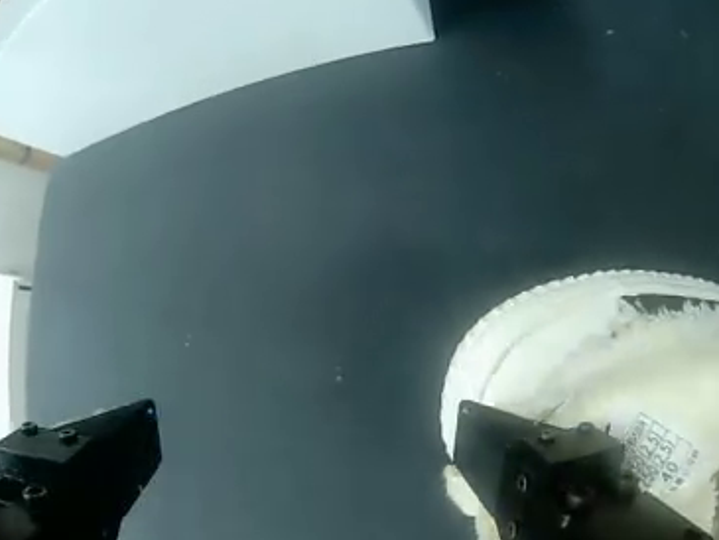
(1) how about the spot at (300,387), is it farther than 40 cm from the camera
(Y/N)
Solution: N
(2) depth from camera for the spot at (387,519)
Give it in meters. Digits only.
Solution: 0.179
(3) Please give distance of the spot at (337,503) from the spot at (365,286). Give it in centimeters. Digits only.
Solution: 11.3
